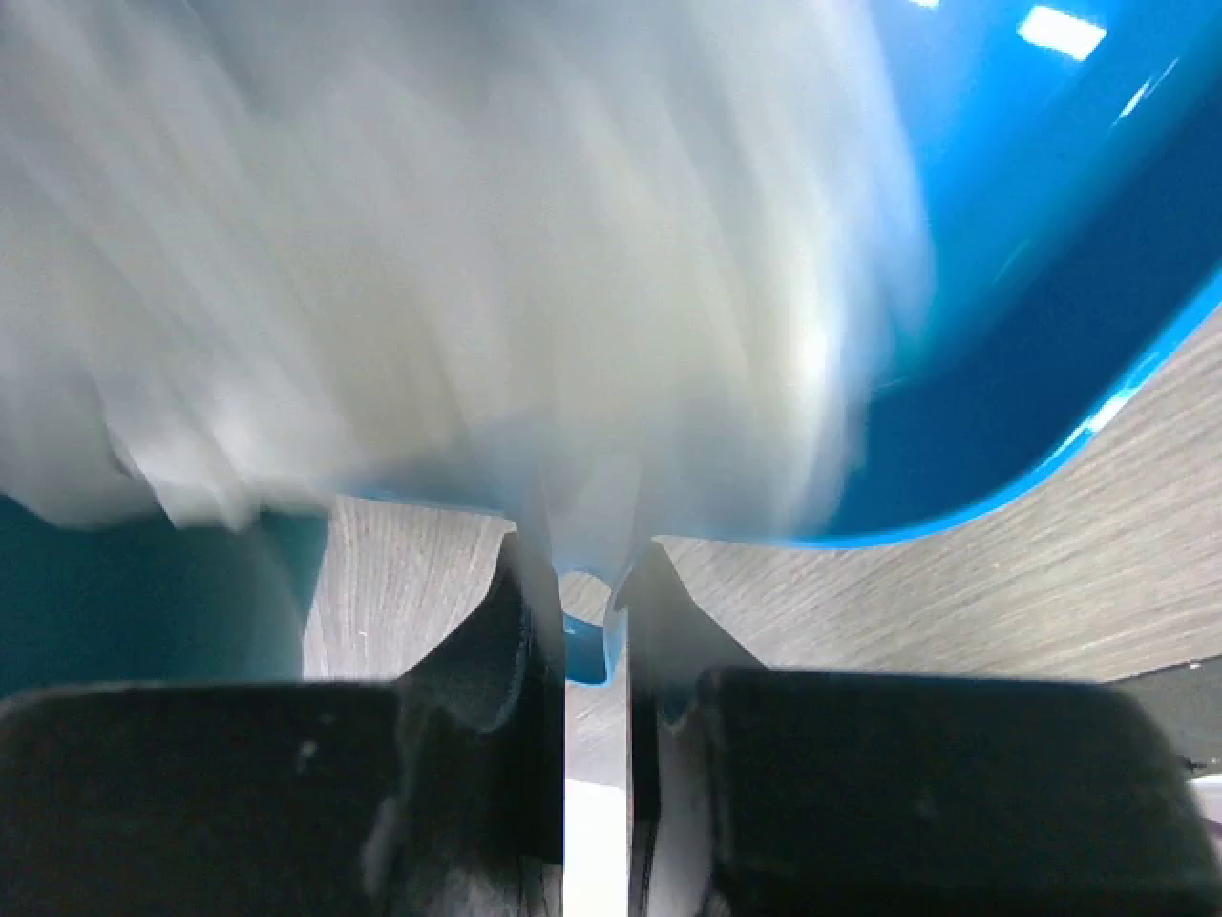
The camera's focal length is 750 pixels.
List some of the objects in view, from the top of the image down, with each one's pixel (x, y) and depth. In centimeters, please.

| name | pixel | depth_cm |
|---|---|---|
| blue plastic tray | [1068, 153] | 8.1 |
| teal container | [151, 598] | 11.0 |

